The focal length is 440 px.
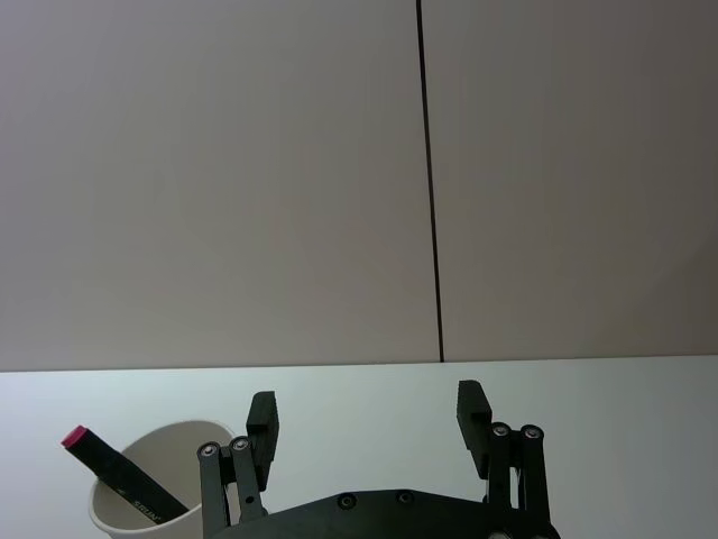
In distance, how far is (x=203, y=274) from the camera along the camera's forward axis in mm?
518

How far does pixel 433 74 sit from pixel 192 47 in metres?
0.23

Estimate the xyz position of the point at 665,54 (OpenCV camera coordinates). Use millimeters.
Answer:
(253, -176, 358)

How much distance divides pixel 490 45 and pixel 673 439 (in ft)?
1.24

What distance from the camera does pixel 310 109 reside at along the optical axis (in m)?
0.42

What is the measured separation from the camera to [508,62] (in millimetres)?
380

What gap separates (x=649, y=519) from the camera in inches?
12.86

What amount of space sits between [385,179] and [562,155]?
0.544 ft

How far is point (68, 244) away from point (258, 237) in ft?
0.78

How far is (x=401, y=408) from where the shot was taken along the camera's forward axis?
0.46 m

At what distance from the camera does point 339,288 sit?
0.50 meters

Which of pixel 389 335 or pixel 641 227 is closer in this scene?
pixel 641 227

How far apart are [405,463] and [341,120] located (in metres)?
0.33

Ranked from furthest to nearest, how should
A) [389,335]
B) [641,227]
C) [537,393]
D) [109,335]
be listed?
[109,335]
[389,335]
[537,393]
[641,227]

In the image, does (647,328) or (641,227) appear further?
(647,328)

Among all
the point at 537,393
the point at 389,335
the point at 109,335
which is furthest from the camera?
the point at 109,335

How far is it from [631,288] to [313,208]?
1.105 feet

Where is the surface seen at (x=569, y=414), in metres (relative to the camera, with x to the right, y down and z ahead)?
(0.205, 0.140, 0.424)

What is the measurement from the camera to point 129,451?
29.0cm

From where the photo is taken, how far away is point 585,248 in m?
0.44

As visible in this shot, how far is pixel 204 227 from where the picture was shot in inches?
19.34

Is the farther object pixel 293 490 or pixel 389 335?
pixel 389 335

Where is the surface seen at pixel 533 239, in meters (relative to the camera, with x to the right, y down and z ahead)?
(0.178, -0.030, 0.444)
